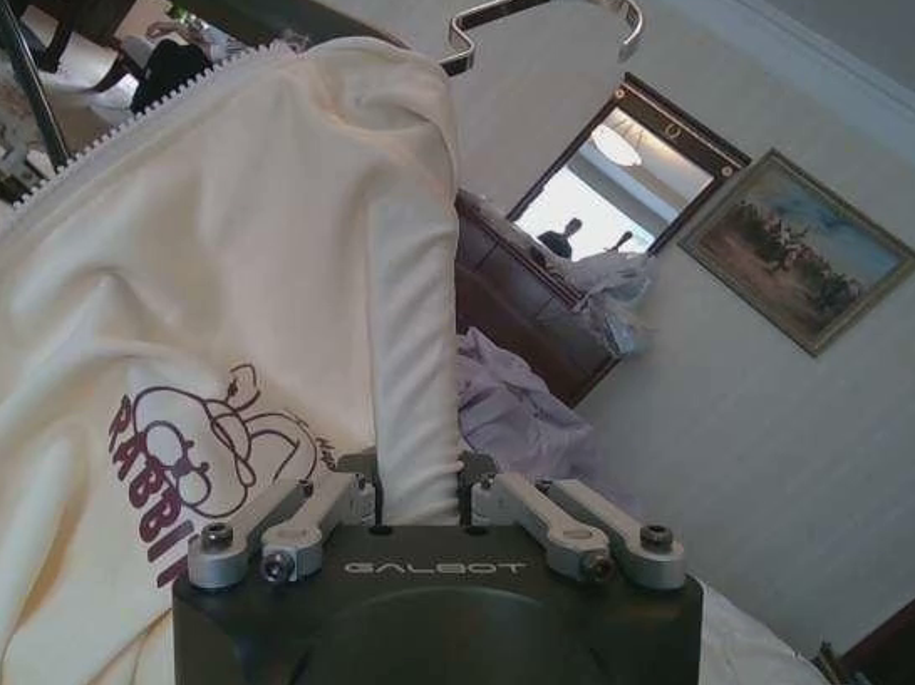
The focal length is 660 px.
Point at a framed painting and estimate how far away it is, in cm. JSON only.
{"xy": [781, 238], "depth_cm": 306.5}
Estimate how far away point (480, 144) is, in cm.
362.7
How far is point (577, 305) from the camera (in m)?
2.912
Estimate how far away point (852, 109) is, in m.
2.994
